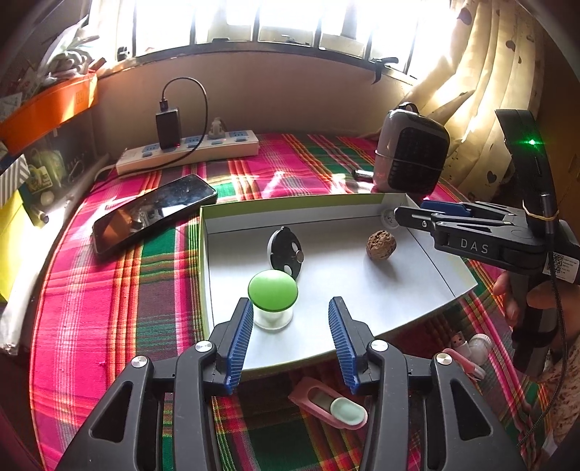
**between the surface at (439, 238) and the surface at (113, 294) which is further from camera**
surface at (113, 294)

**How far is the surface at (253, 108) away from the surface at (446, 221), in centimetres? Digits only.**
46.1

**Give me the depth of the surface at (446, 221). Use centimetres. Digits only.**
13.6

**I'd like to know the distance between the surface at (151, 193) and the surface at (113, 294). Use centimetres. Digits only.**
14.4

